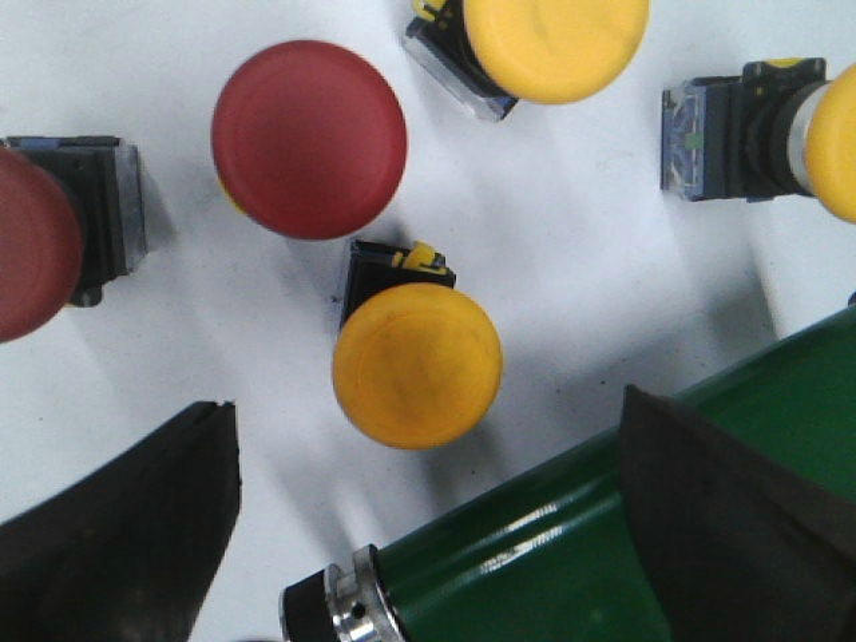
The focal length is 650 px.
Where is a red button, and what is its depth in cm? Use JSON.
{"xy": [308, 130], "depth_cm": 12.7}
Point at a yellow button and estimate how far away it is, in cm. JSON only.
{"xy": [417, 360], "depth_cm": 14.3}
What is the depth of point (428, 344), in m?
0.14
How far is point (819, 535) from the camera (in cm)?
6.8
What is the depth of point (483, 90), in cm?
17.9
